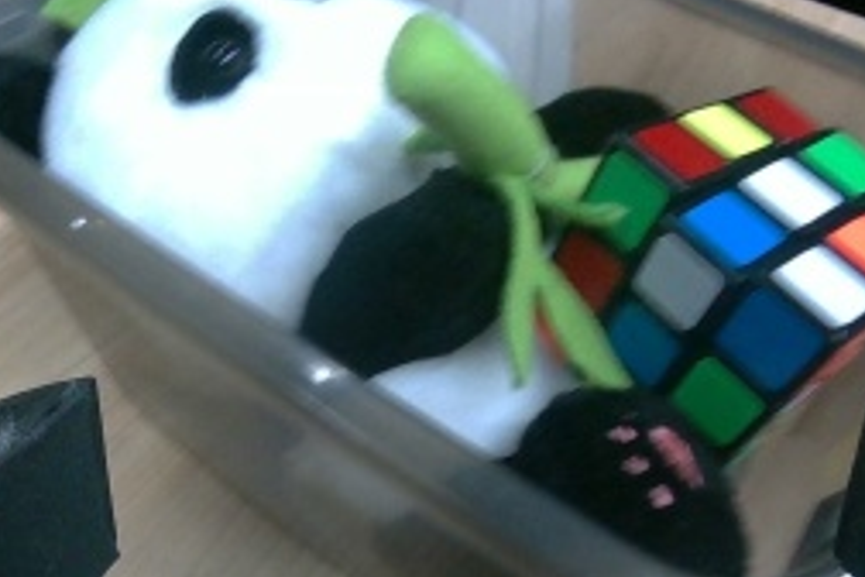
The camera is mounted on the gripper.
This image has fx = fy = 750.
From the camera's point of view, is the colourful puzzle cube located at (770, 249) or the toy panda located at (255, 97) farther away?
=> The toy panda.
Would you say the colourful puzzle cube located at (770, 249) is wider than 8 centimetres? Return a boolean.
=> False
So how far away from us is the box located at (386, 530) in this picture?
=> 17.0 centimetres.
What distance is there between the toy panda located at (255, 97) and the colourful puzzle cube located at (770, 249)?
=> 10.8 centimetres.
